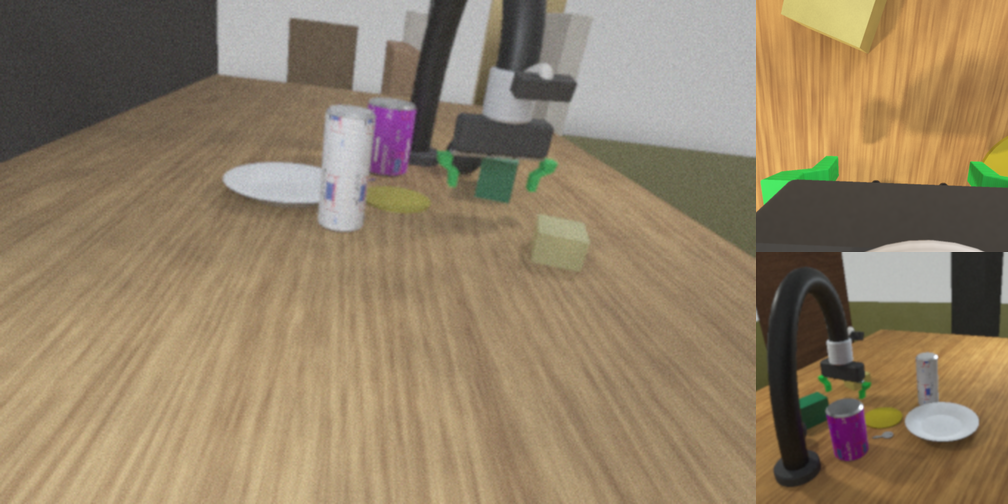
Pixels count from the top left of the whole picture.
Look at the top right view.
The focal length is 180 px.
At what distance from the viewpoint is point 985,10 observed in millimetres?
139

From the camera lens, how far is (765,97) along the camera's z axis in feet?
0.572

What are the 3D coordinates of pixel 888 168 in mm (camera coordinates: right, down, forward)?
(7, 43, 183)

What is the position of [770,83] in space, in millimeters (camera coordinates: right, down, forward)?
(-100, -38, 170)

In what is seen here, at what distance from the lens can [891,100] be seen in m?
0.164

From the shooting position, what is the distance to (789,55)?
0.162 m

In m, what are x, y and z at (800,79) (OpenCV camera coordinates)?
(-0.072, -0.041, 0.167)

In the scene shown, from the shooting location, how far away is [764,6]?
154 mm

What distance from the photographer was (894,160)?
180mm

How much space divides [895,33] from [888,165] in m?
0.120

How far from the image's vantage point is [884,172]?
18.5cm

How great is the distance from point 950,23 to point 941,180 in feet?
0.465

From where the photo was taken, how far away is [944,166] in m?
0.177

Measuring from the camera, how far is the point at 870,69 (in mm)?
159
